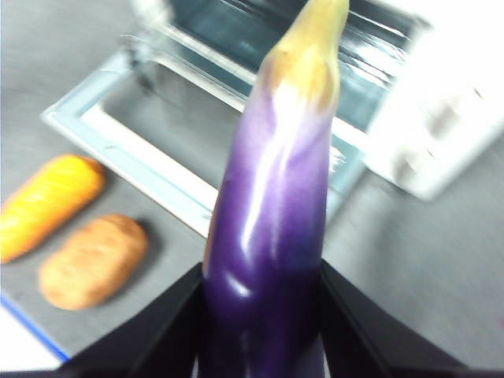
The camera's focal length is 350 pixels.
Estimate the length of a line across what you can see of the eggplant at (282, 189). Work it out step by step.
True span ≈ 2.9 cm
Endpoints: (222, 185), (327, 192)
Span in the image = √((327 − 222)² + (192 − 185)²) = 105 px
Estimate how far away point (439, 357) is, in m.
0.067
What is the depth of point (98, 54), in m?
0.460
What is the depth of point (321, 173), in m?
0.095
